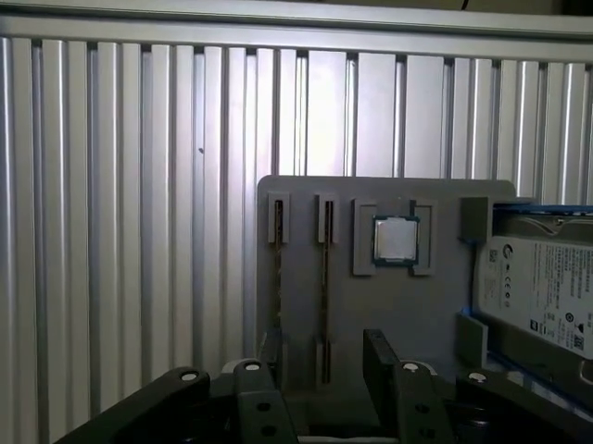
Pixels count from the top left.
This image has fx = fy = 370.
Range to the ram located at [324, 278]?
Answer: approx. 28.1 cm
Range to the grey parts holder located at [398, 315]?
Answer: approx. 28.8 cm
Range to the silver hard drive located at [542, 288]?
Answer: approx. 21.6 cm
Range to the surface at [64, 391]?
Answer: approx. 28.5 cm
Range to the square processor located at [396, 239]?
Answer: approx. 27.4 cm
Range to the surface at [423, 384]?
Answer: approx. 9.8 cm
